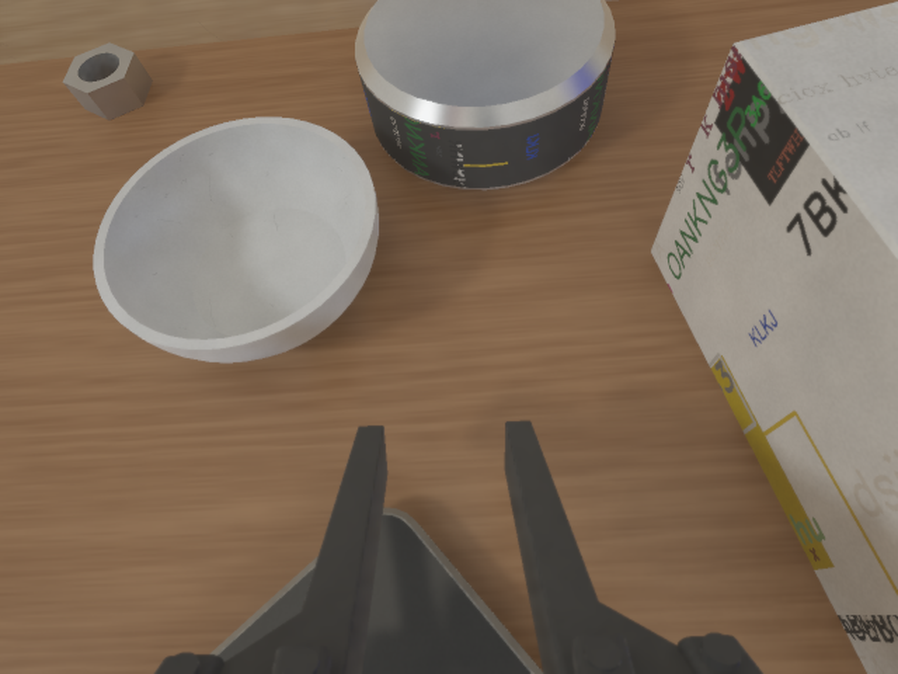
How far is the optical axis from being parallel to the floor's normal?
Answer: approximately 27 deg
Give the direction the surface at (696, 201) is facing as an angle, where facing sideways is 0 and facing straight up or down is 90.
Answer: approximately 0 deg
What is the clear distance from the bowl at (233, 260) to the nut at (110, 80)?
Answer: approximately 2.8 in
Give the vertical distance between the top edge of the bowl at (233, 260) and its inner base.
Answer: approximately 1.0 in
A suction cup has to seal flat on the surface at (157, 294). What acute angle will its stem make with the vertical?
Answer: approximately 55 deg
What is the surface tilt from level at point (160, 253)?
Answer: approximately 56 deg
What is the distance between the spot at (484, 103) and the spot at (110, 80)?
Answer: approximately 6.1 in
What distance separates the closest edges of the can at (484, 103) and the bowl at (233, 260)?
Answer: approximately 0.7 in
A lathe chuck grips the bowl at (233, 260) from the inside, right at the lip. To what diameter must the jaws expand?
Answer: approximately 3.0 in
